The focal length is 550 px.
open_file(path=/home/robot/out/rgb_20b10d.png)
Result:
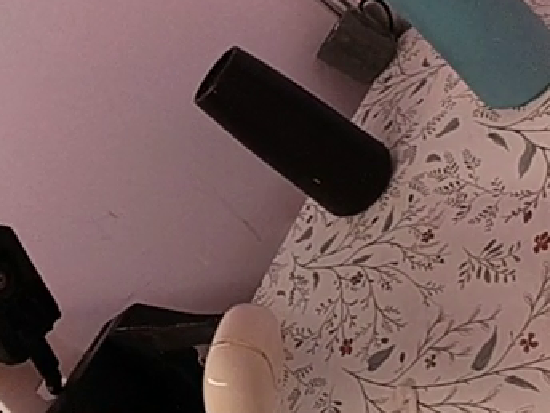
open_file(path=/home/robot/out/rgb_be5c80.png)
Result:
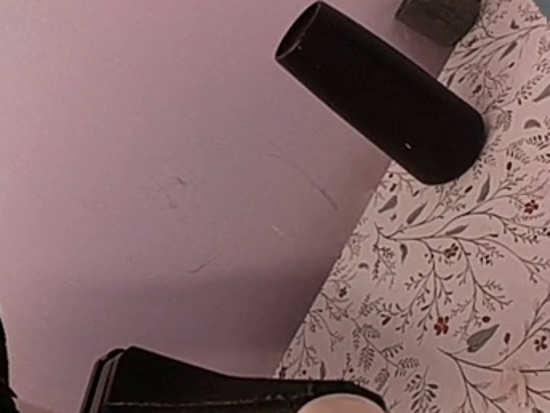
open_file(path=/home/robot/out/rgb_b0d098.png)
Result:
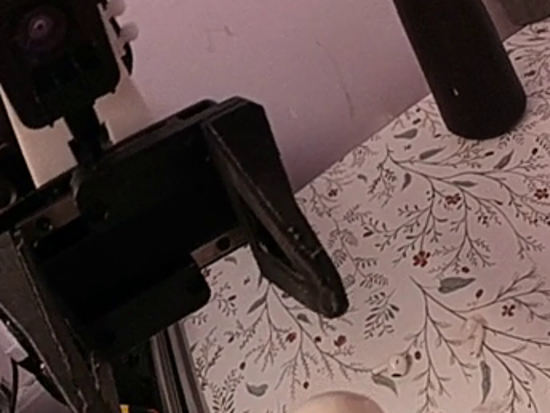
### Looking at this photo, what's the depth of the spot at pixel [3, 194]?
It's 275 mm away.

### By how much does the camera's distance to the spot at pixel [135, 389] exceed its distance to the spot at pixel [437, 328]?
Around 125 mm deeper.

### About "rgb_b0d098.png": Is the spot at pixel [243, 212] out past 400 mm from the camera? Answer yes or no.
no

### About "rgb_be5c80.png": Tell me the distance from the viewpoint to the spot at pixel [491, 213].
460 mm.

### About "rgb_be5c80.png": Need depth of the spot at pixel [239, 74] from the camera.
680 mm from the camera.

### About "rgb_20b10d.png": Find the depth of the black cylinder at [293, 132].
Its depth is about 543 mm.

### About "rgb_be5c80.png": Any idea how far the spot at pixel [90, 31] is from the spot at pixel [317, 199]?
About 364 mm apart.

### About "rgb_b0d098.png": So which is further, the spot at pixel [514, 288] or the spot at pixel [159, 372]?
The spot at pixel [159, 372] is further.

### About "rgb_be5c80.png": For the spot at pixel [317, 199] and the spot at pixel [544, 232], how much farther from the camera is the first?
Looks like 333 mm.

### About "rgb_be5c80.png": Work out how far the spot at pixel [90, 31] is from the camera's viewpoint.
About 615 mm.

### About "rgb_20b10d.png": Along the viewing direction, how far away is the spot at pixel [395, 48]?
Its depth is about 755 mm.

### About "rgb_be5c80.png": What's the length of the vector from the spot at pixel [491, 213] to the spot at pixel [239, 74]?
That's roughly 367 mm.

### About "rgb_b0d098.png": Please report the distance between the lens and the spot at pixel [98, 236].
That's 191 mm.

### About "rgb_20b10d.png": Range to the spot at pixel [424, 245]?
Its depth is about 478 mm.

